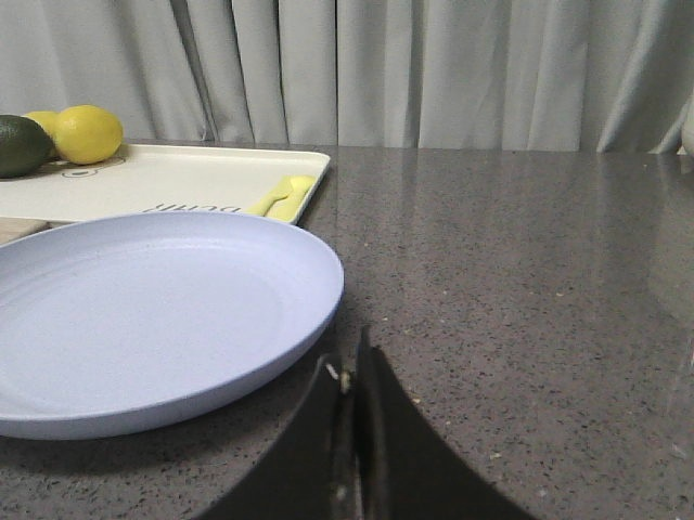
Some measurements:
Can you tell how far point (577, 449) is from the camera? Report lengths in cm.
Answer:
22.5 cm
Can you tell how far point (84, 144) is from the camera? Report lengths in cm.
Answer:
59.9 cm
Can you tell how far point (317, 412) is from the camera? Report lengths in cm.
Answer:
8.7 cm
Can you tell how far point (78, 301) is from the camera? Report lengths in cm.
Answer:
33.3 cm
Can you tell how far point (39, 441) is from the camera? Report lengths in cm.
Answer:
22.9 cm
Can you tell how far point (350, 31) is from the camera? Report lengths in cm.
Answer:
69.0 cm
